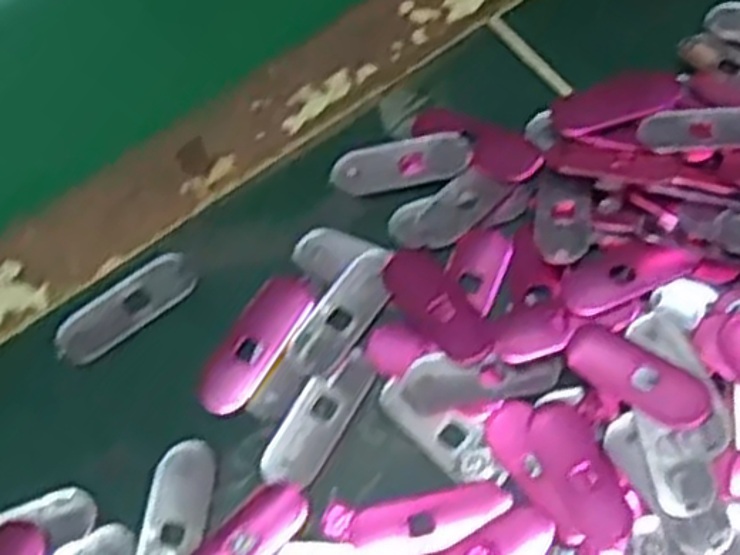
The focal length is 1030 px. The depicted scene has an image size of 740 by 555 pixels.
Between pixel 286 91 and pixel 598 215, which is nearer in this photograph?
pixel 598 215

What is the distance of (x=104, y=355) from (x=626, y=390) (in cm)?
17.4

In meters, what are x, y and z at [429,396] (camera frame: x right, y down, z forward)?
(0.020, 0.039, 0.339)

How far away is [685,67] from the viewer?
0.38m

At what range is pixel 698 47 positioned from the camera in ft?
1.24

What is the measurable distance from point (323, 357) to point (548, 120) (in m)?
0.12

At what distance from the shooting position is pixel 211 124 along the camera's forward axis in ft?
1.33

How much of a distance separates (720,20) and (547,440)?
0.18m

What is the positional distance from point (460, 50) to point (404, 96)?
0.096 ft

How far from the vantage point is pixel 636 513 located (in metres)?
0.30

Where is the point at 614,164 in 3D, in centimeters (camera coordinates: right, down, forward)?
(8.6, -4.0, 35.5)

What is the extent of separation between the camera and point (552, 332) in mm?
336

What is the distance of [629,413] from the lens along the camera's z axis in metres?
0.32

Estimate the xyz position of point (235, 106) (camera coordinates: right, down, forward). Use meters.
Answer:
(-0.050, -0.066, 0.407)

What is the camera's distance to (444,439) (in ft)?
1.09

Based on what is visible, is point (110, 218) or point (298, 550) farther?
point (110, 218)

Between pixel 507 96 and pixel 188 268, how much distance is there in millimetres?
131

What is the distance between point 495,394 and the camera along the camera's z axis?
1.096 feet

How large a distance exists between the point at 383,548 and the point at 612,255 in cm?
12.0

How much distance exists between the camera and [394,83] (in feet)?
1.30

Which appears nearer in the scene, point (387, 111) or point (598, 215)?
point (598, 215)
